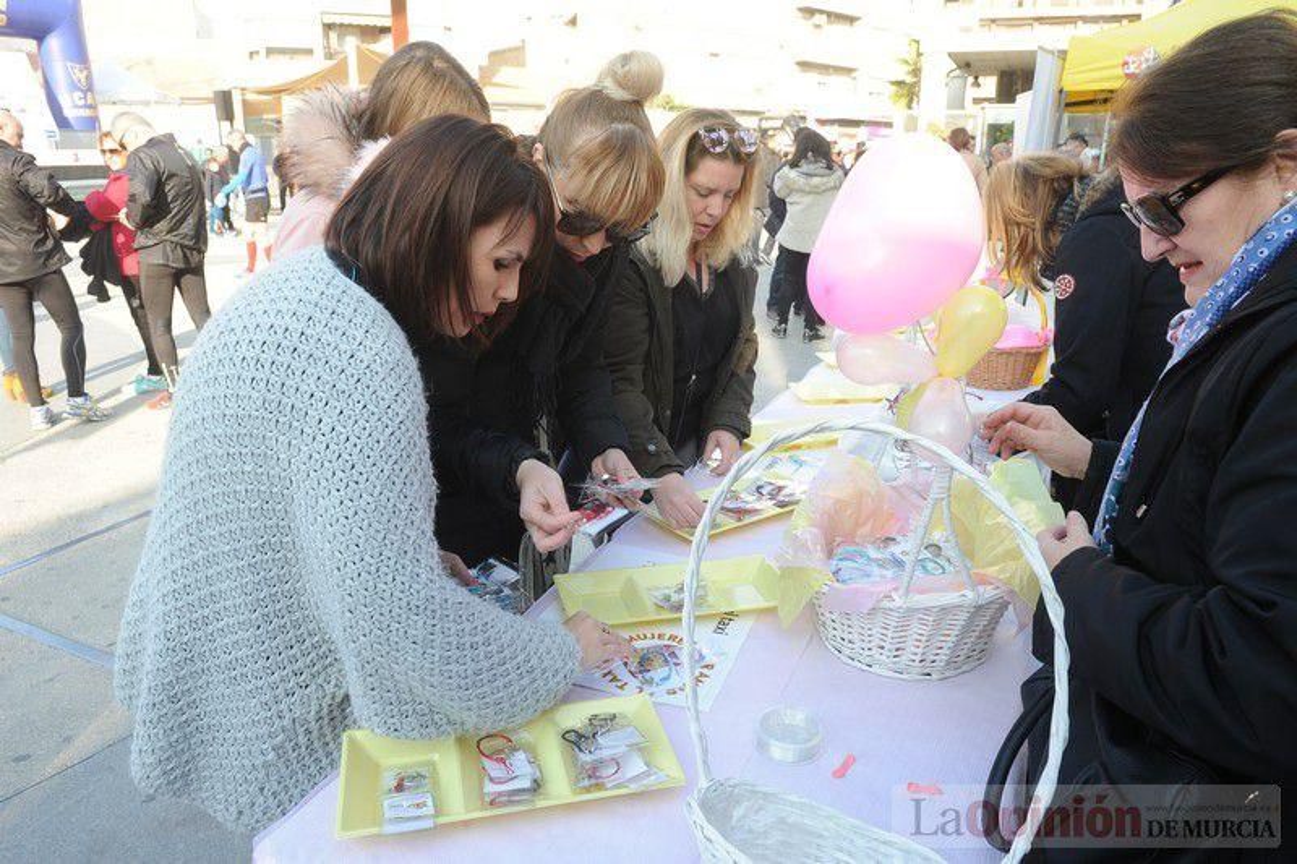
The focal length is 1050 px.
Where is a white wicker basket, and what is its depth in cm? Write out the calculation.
Pixel: (808, 821)
Endpoints: (769, 859), (967, 464)
Span in pixels = √((967 - 769)² + (859 - 464)²) = 442 px
Physical span ≈ 37.4 cm
Distance from the camera = focal length × physical span / span in pixels = 1050 × 37.4 / 442 = 88.8 cm
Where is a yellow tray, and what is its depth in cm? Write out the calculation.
Pixel: (469, 769)
Endpoints: (339, 788), (667, 739)
Span in pixels = √((667 - 339)² + (788 - 739)²) = 332 px
Physical span ≈ 31.5 cm
Distance from the camera = focal length × physical span / span in pixels = 1050 × 31.5 / 332 = 99.6 cm
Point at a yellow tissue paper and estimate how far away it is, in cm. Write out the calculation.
Pixel: (994, 526)
Endpoints: (1004, 582), (1005, 459)
Span in pixels = √((1005 - 1004)² + (582 - 459)²) = 123 px
Physical span ≈ 14.6 cm
Distance from the camera = focal length × physical span / span in pixels = 1050 × 14.6 / 123 = 124.6 cm
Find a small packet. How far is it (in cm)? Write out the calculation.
Pixel: (610, 754)
Endpoints: (566, 730), (659, 782)
Span in pixels = √((659 - 566)² + (782 - 730)²) = 107 px
Physical span ≈ 10.1 cm
Distance from the camera = focal length × physical span / span in pixels = 1050 × 10.1 / 107 = 99.1 cm
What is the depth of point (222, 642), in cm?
102.1
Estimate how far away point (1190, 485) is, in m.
0.837
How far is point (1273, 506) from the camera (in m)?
0.747
